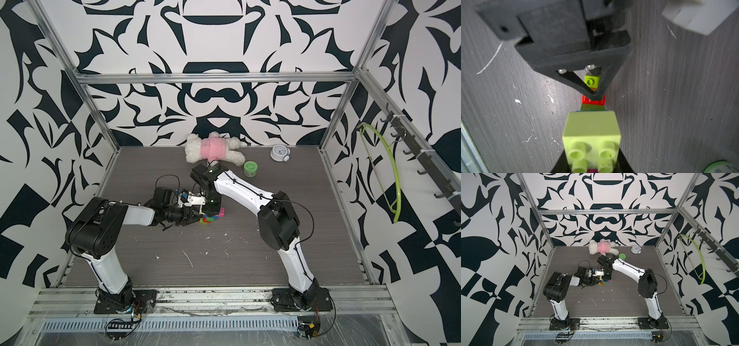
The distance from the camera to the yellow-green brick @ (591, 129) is 0.06m.
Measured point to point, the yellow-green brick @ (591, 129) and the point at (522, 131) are 0.20m apart.
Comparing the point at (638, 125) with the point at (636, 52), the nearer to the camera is the point at (636, 52).
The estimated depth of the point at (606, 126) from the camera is 0.06m.
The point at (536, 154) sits 0.21m from the camera.
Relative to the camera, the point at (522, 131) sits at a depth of 0.19m.
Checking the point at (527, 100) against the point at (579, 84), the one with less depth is the point at (579, 84).
